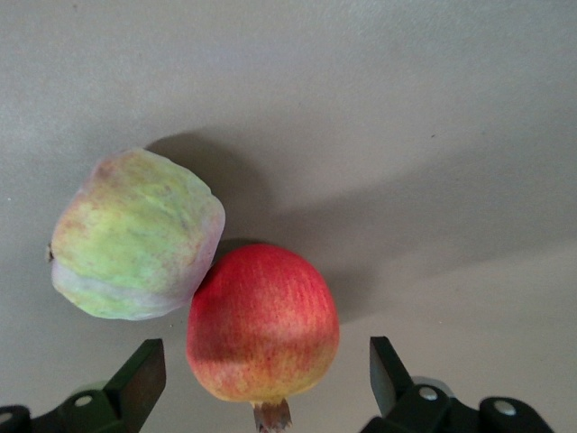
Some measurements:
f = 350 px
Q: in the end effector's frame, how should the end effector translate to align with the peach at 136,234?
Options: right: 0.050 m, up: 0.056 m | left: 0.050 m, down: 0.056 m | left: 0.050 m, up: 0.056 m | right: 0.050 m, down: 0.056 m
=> left: 0.050 m, up: 0.056 m
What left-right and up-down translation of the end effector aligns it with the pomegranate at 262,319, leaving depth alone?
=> Left: 0.001 m, up: 0.018 m.
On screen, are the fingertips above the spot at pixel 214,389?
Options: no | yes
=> yes
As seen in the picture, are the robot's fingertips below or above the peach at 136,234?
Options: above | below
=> below
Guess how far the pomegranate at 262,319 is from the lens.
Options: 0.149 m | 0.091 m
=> 0.149 m
